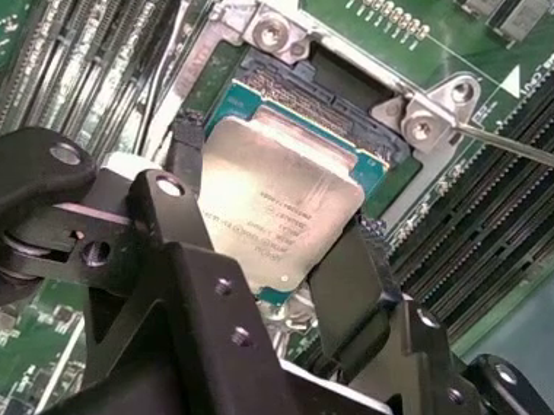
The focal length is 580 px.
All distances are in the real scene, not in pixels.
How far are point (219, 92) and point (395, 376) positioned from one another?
0.086 meters

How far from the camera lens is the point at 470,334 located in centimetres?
19.3

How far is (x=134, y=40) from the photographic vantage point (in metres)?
0.145

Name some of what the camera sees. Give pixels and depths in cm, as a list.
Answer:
- socket (311, 95): 15.3 cm
- cpu (277, 204): 14.7 cm

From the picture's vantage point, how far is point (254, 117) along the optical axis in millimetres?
140

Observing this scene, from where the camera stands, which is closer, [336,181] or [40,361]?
[336,181]

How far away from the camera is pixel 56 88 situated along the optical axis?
0.488 feet

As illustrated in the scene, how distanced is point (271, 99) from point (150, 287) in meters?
0.077

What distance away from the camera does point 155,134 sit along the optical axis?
0.517ft

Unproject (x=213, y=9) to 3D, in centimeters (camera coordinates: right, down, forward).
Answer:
(-1.6, -4.8, 14.2)

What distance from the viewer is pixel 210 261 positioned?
0.089 m

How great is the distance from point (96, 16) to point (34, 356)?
0.121 metres

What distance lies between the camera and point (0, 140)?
0.312ft

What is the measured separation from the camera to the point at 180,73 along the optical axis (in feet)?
0.493

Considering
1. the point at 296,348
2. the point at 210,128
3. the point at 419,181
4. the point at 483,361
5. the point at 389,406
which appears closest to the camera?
the point at 389,406

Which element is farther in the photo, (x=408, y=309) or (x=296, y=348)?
(x=296, y=348)

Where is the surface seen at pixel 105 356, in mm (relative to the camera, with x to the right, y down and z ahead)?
(-29, 25, 95)

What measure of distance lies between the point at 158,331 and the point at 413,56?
0.333 feet
